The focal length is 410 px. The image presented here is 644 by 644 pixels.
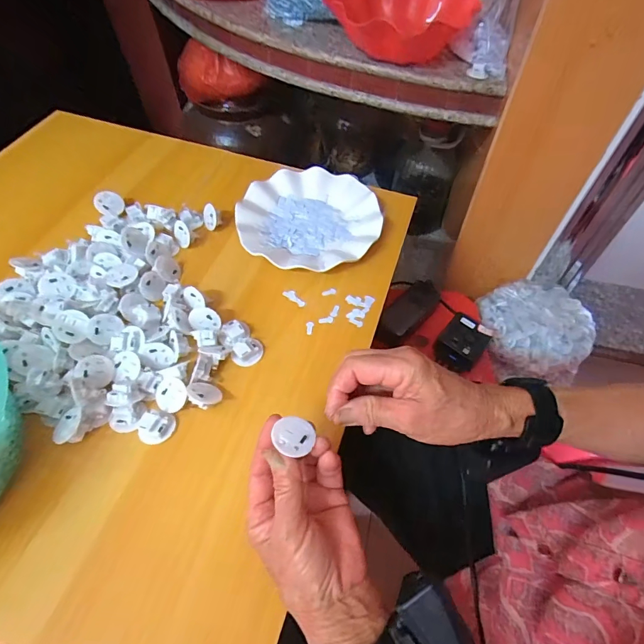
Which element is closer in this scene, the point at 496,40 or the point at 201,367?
the point at 201,367

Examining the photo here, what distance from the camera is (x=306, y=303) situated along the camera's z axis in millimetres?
481

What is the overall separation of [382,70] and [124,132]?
1.341 ft

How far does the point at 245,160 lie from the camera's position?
64.6cm

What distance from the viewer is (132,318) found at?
449 mm

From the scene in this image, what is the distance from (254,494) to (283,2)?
75.5 centimetres

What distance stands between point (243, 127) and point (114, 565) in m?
0.997

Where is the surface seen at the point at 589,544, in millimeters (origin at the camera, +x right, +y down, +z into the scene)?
(203, 168, 282)

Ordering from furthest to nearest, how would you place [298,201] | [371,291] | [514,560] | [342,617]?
[298,201] > [371,291] > [514,560] > [342,617]

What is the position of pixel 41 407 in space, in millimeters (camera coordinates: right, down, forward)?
(-254, 80, 396)

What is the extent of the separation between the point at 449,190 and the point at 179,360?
86.6 centimetres

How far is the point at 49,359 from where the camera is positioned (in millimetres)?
425

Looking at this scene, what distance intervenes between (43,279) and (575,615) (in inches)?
22.38

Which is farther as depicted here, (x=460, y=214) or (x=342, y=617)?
(x=460, y=214)

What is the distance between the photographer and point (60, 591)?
325mm

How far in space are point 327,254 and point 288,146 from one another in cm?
77.3

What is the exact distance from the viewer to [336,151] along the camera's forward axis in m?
1.271

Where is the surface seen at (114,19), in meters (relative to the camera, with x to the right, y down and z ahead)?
(-0.498, -0.734, 1.072)

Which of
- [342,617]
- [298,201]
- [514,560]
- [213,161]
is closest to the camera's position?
[342,617]

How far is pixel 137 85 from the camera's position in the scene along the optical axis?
1178 mm

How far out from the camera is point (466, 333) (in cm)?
67.7

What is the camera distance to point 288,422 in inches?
12.18
